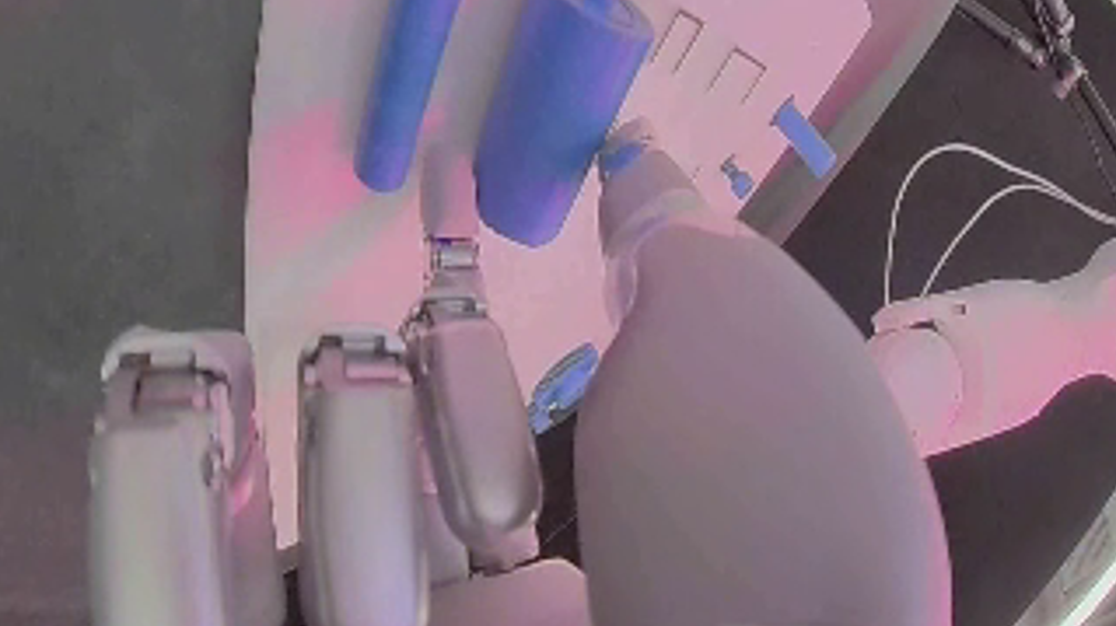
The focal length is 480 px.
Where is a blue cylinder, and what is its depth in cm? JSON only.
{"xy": [575, 50], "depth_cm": 10.3}
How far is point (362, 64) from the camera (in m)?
0.101
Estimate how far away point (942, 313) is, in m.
0.320
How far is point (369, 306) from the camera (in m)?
0.165
